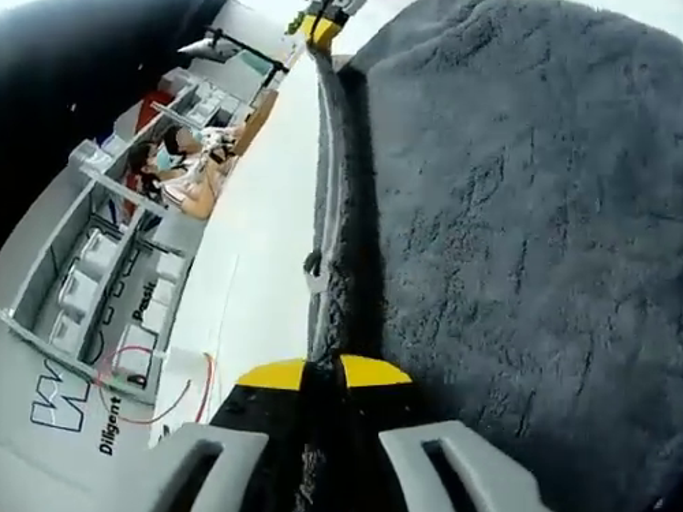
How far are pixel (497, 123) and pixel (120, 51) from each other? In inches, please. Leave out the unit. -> 157.1
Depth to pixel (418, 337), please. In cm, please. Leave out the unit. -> 11.4
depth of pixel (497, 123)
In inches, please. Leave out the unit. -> 4.7
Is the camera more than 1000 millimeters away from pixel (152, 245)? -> Yes
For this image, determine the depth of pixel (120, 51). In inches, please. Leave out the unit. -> 78.2
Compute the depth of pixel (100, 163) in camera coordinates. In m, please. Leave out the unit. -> 1.883
